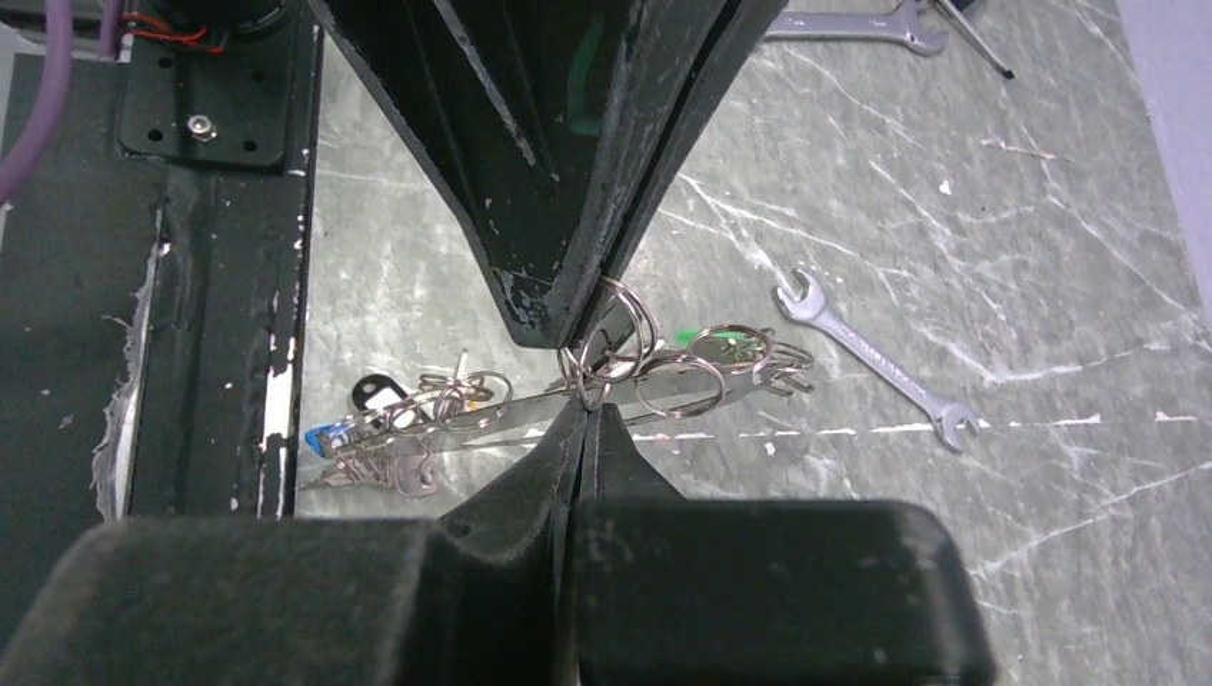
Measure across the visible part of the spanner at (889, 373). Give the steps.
Actual size ≈ 14.1 cm
Edges: (798, 297), (956, 429)
Size in pixels = √((956 - 798)² + (429 - 297)²) = 206 px
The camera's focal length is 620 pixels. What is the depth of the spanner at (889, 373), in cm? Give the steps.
Depth = focal length × actual size / size in pixels = 620 × 14.1 / 206 = 42.4 cm
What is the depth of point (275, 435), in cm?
28.8
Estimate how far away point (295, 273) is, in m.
0.31
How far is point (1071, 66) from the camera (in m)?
0.56
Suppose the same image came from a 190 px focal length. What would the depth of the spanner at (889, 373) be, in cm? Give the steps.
Depth = focal length × actual size / size in pixels = 190 × 14.1 / 206 = 13.0 cm
